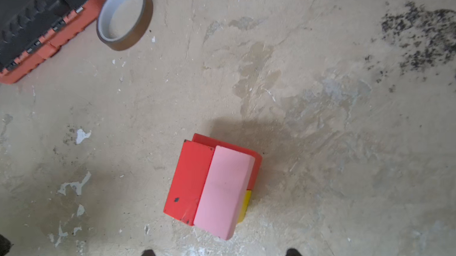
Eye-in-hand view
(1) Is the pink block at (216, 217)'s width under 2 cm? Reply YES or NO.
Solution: NO
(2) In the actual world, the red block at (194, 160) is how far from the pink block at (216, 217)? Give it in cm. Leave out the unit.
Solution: 4.5
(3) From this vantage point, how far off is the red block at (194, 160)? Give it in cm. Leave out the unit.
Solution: 16.2
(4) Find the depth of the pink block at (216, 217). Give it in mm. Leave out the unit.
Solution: 147
